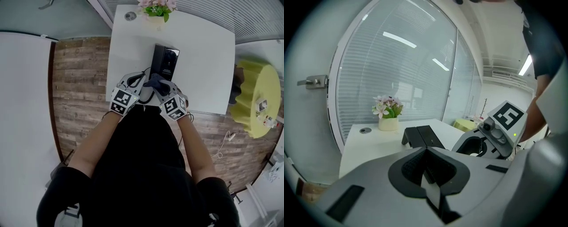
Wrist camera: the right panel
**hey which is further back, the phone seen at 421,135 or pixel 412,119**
Pixel 412,119.

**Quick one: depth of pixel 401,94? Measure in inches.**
18.9 in.

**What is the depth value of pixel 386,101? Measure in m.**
0.340 m.

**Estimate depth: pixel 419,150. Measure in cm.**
9.1 cm.

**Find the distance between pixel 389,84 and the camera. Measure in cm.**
40.8 cm.

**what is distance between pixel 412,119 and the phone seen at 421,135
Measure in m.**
0.401 m.

